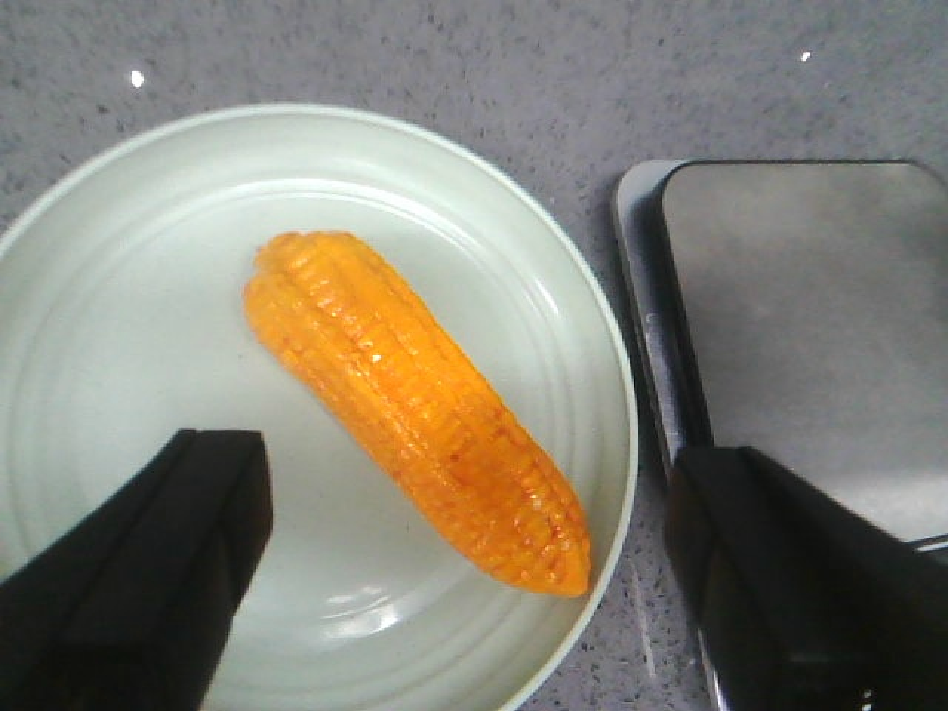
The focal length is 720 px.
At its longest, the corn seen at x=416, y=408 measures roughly 0.137 m.
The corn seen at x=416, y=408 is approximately 0.040 m in width.
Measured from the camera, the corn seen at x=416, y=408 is 0.206 m away.
